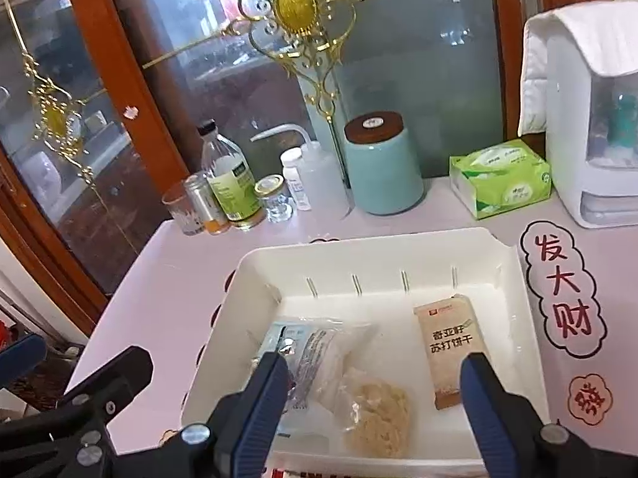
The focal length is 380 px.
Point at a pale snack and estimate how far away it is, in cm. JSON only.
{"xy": [450, 328], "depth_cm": 40.2}
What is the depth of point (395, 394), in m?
0.337
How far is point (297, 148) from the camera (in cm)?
60.6
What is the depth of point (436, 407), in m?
0.350
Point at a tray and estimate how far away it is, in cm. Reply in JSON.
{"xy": [373, 280], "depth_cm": 46.5}
